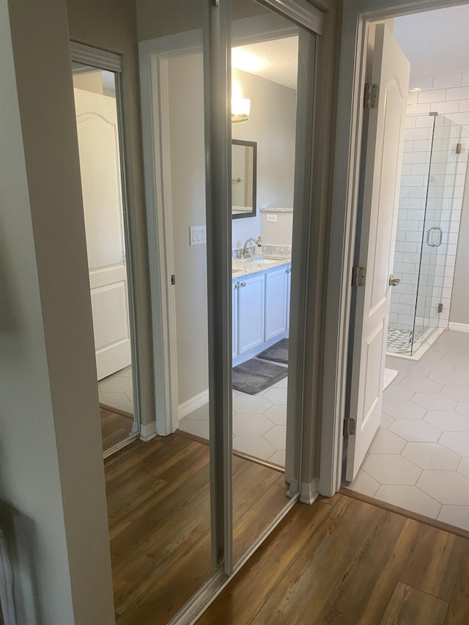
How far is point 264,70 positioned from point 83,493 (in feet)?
6.25

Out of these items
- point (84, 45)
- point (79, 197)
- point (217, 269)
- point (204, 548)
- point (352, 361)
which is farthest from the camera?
point (352, 361)

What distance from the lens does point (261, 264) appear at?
7.89 feet

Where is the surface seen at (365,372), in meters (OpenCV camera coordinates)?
(0.64, 0.30, 2.31)

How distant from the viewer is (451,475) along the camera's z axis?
244 cm

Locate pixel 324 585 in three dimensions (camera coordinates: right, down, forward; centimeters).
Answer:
(34, 103, 178)

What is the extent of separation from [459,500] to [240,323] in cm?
136

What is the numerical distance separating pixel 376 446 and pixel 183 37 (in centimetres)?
227

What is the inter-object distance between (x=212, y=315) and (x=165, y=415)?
2.09ft

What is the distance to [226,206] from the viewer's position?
150 centimetres

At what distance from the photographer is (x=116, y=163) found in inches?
59.2

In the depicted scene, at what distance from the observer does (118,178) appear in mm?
1519

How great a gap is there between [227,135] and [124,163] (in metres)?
0.35

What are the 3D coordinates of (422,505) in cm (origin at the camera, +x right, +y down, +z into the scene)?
(89, 91, 222)

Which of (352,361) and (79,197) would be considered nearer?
(79,197)

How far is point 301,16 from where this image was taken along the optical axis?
1652mm

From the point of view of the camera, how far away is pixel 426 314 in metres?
4.81

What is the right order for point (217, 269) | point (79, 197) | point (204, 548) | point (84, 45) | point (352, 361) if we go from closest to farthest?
point (79, 197) → point (84, 45) → point (217, 269) → point (204, 548) → point (352, 361)

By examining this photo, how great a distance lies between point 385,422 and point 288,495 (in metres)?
1.05

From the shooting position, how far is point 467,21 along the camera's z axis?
2963mm

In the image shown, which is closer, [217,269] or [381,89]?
[217,269]

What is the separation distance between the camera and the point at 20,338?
36.9 inches
